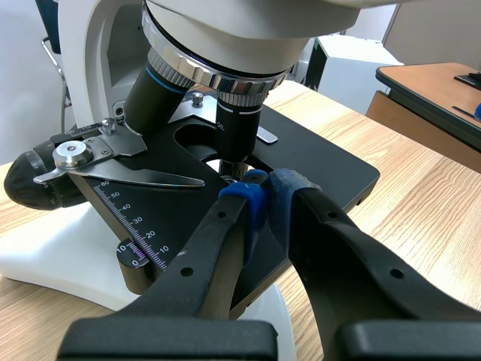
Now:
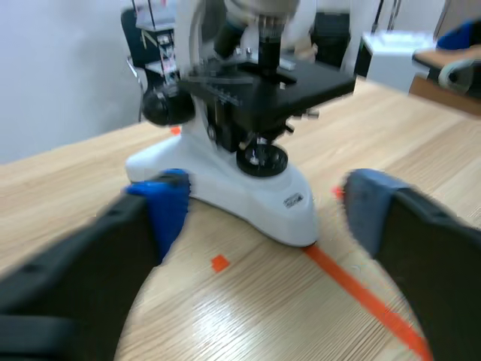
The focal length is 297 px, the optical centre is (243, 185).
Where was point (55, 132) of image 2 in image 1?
out of view
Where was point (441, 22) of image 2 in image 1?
[389, 29]
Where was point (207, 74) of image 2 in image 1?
[114, 158]
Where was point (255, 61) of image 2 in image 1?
[208, 121]
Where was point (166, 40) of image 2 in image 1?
hidden
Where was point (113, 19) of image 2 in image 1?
out of view
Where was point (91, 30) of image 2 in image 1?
out of view
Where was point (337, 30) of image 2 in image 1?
hidden
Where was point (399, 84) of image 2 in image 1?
[352, 90]
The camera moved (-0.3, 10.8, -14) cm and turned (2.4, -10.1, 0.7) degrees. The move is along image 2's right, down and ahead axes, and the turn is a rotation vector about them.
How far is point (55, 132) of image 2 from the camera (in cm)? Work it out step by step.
Same point in image 1: out of view, so can't triangulate
Depth ≈ 137.0 cm
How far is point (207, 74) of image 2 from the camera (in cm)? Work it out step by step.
Same point in image 1: (114, 158)
Lens distortion: small
Corrected for the turn = (114, 158) rotated by (-2.4, 10.1, -0.7) degrees = (172, 173)
Parallax in y = 173 - 74 = 99 px
Pixels from centre = 173 - 185 = -12 px
Depth = (focal length · move down - pixels from centre · move ahead) / parallax = (297 · 10.8 - (-12) · (-14)) / 99 = (3207.6 - 168) / 99 = 3039.6 / 99 = 30.7 cm
